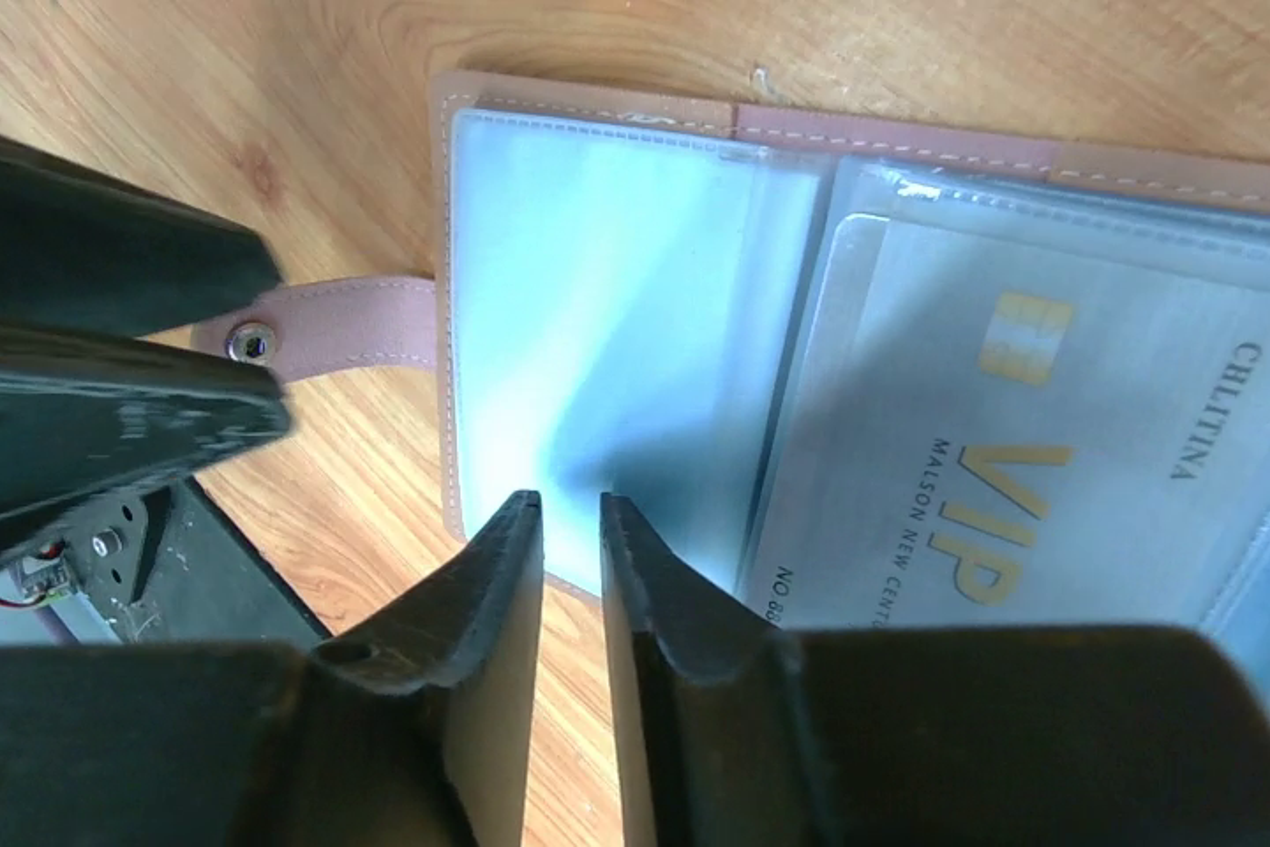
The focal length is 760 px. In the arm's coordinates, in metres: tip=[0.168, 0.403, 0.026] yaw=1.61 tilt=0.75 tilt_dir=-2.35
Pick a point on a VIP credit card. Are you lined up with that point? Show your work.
VIP credit card: at (1029, 472)
Spot straight below the gripper: (565, 498)
Error right in the image ≈ 0.078 m
Error up in the image ≈ 0.027 m
Image right, in the arm's axes = (cos(yaw), sin(yaw)) = (cos(1.61), sin(1.61)) = (-0.039, 0.999)
Image up, in the arm's axes = (-sin(yaw), cos(yaw)) = (-0.999, -0.039)
Move = error right × image right + error up × image up = 0.078 × (-0.039, 0.999) + 0.027 × (-0.999, -0.039) = (-0.030, 0.077) m
Goal = tip + move = (0.168, 0.403) + (-0.030, 0.077) = (0.138, 0.480) m
Length of the move = √((-0.030)² + 0.077²) = 0.083 m
Lined up (within 0.02 m)? 0.083 ≥ 0.02, so no
